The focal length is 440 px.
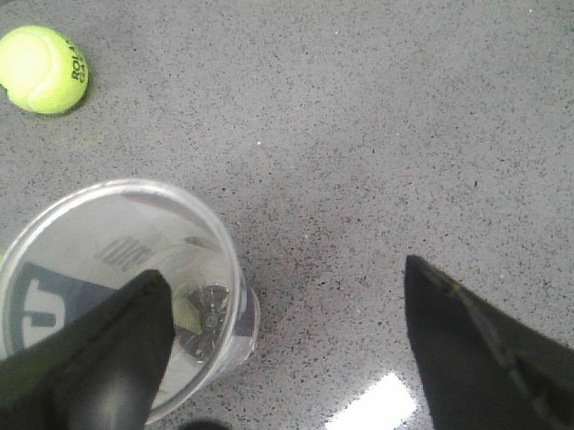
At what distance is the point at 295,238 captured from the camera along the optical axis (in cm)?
35.9

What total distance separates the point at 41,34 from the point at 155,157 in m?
0.124

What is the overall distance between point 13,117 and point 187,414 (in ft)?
0.943

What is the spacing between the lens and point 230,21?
1.387 feet

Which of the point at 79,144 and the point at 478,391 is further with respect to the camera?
the point at 79,144

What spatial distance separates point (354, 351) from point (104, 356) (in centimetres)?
28.0

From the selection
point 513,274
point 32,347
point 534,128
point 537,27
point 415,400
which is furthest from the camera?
point 537,27

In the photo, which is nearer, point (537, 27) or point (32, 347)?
point (32, 347)

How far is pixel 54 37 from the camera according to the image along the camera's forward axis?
34.2 centimetres

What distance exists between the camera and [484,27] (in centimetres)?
42.7

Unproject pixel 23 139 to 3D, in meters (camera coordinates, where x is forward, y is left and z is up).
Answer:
(0.379, 0.224, 0.065)

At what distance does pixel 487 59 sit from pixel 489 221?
0.162 m

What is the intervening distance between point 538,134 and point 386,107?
0.444ft

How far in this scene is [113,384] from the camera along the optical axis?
83mm

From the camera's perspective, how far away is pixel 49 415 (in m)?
0.065

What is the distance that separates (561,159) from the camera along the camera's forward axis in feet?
1.270

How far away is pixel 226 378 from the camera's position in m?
0.326

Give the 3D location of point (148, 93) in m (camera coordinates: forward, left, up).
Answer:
(0.396, 0.124, 0.109)

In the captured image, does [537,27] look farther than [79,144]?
Yes

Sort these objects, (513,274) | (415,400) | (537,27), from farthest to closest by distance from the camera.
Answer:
(537,27)
(513,274)
(415,400)

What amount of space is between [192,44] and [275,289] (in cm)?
24.2

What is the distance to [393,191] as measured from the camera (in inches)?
14.72

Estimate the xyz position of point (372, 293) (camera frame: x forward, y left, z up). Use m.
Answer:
(0.348, -0.067, -0.061)
